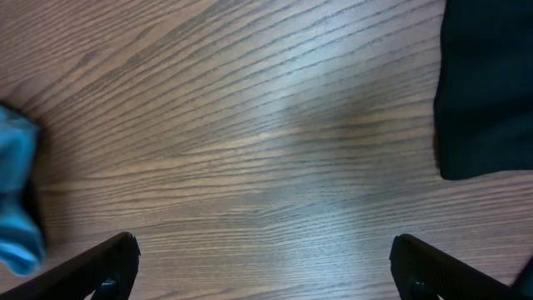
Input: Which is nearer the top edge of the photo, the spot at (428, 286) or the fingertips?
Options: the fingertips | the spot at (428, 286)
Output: the fingertips
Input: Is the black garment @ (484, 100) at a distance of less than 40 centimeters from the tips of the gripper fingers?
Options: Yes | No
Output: Yes
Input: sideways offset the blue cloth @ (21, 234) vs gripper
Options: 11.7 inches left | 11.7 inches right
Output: 11.7 inches left
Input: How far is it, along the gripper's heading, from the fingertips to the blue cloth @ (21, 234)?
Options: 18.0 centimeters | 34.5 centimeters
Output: 18.0 centimeters
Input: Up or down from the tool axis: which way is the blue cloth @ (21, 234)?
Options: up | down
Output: down
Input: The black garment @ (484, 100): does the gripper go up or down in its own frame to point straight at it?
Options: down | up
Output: up
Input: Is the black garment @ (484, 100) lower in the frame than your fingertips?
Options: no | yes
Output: no
